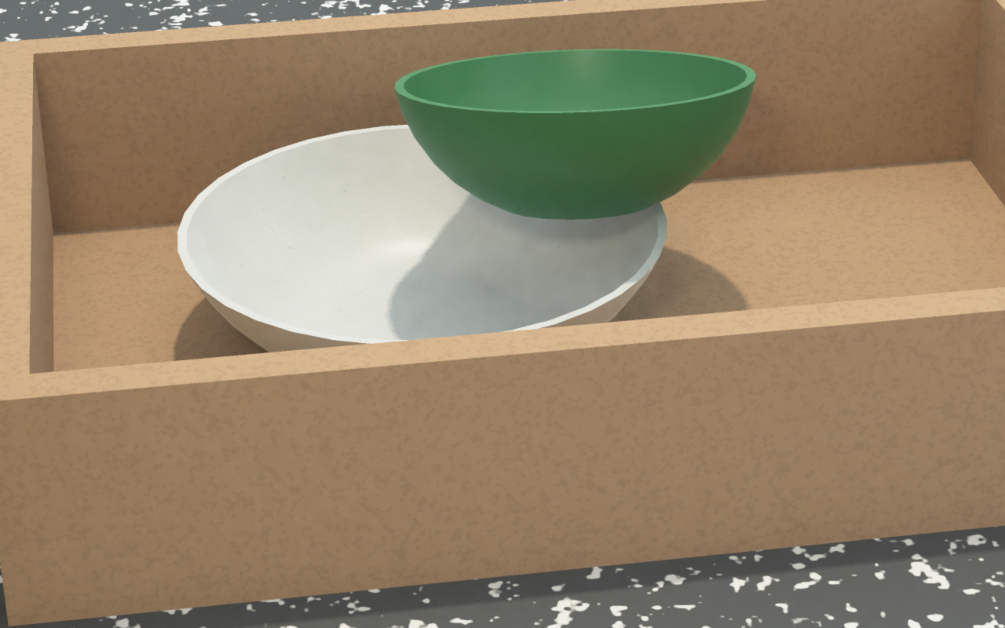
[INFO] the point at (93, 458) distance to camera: 71.6 cm.
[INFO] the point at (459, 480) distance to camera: 73.9 cm.
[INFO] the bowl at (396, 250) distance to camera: 91.9 cm.
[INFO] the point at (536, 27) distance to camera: 94.4 cm.
